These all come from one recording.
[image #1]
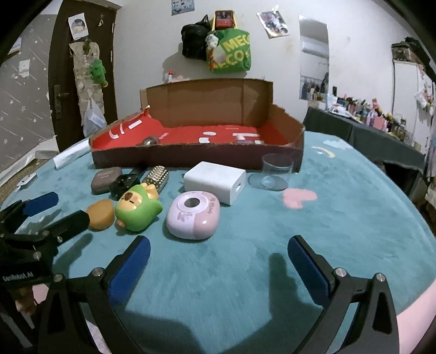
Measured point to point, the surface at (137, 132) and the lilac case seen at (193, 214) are 0.338 m apart.
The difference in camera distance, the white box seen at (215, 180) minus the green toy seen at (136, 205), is 0.041 m.
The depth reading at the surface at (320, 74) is 1.012 m.
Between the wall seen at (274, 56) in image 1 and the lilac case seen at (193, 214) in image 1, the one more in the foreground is the lilac case.
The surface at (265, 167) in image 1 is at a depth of 0.192 m.
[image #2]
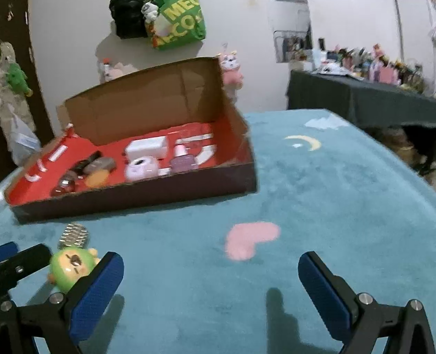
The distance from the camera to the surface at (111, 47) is 1.093 m.
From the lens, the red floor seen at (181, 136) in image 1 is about 0.381 m away.
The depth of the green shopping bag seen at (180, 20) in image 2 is 0.943 m.
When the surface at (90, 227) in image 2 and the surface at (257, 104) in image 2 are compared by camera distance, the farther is the surface at (257, 104) in image 2.
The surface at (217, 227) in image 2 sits 0.187 m from the camera.
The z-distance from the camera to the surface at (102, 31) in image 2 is 1.020 m.
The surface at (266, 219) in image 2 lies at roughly 0.188 m from the camera.
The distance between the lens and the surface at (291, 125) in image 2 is 0.393 m.
